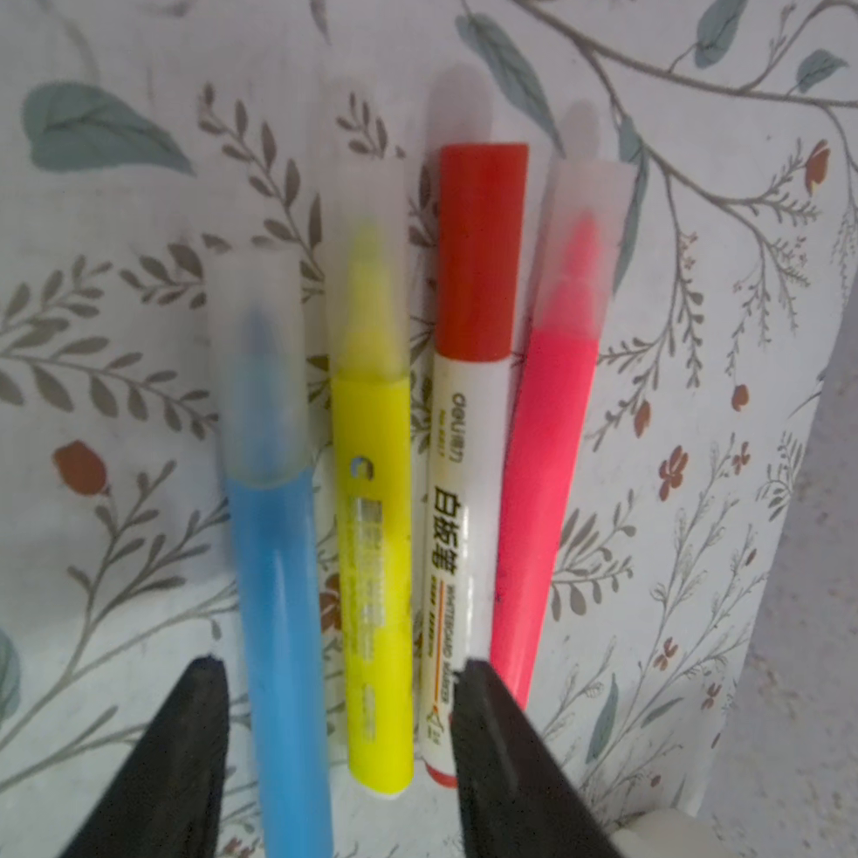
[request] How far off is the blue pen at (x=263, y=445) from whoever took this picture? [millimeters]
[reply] 98 mm, roughly.
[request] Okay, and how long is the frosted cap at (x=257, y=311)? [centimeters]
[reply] It's about 4 cm long.
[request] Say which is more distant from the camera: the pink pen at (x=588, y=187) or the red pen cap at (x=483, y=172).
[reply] The pink pen is farther.
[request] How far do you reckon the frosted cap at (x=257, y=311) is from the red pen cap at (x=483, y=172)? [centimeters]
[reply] They're about 5 cm apart.
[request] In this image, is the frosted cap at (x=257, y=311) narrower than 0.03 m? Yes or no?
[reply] yes
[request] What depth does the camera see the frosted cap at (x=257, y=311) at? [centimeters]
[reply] 9 cm from the camera.
